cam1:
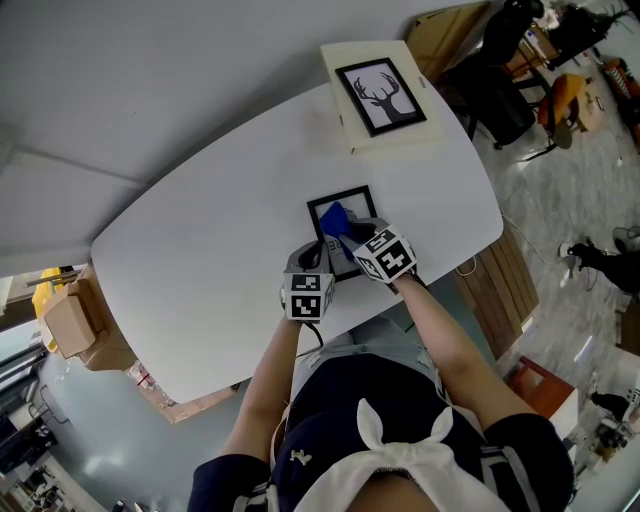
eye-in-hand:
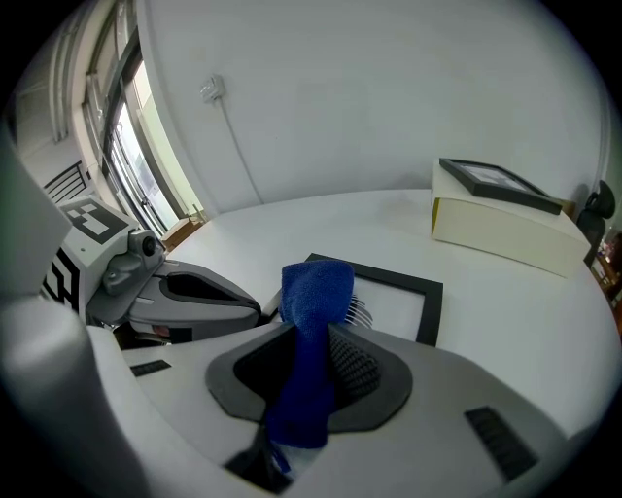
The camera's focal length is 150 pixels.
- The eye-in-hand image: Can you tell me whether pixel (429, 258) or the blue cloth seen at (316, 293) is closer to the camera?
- The blue cloth seen at (316, 293).
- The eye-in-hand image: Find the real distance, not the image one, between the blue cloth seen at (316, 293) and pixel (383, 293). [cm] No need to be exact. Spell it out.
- Seven centimetres.
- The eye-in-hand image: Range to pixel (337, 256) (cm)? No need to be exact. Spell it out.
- Twenty centimetres.
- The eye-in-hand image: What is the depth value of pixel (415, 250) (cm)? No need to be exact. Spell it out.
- Sixteen centimetres.
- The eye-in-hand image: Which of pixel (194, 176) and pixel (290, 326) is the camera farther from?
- Pixel (194, 176).
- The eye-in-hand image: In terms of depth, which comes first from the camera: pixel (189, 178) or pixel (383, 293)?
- Pixel (383, 293).
